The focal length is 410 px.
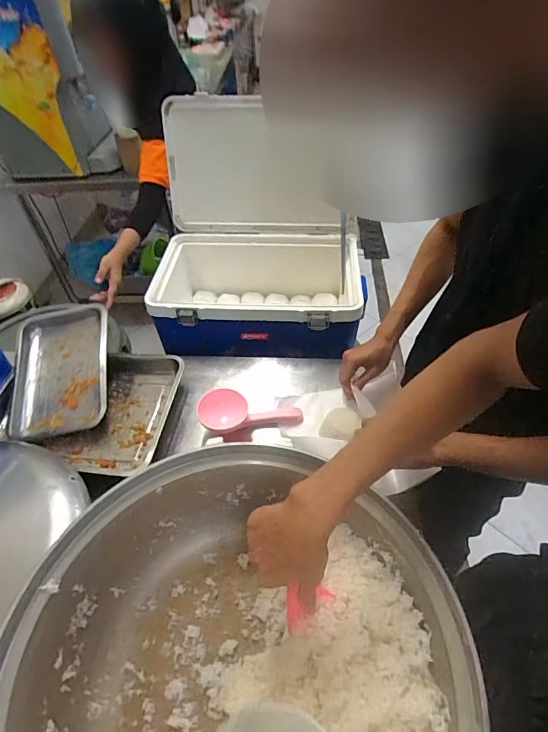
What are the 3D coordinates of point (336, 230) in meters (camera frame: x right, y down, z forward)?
(0.170, -0.367, 1.122)

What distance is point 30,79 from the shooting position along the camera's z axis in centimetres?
131.9

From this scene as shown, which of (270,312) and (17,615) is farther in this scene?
(270,312)

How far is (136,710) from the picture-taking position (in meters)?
0.527

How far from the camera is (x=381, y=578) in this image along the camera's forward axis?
0.520 m

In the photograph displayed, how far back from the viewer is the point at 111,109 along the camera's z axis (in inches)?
54.04

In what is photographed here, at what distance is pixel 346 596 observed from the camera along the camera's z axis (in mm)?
524

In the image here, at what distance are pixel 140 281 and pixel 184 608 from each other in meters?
1.618

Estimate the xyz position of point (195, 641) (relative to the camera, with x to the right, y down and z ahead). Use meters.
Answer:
(-0.108, 0.379, 0.570)

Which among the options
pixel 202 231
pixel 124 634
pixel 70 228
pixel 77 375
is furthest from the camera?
pixel 70 228

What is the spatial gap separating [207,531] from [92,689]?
0.770ft

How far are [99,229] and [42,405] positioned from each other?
1.383 m

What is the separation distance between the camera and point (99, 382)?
89.9 centimetres

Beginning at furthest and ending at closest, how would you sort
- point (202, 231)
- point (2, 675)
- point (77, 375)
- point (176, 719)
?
point (202, 231) → point (77, 375) → point (176, 719) → point (2, 675)

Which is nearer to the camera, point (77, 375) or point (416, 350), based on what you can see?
point (416, 350)

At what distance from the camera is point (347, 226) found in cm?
115.0

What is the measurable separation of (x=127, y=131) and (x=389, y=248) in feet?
5.247

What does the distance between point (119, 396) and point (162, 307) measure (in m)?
0.218

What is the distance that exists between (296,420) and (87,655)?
0.487 metres

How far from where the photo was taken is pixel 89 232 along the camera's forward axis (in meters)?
2.033

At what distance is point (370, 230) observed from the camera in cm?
233.0

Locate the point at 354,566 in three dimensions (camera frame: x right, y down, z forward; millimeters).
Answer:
(106, 265, 547)

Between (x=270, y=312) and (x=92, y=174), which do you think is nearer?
(x=270, y=312)
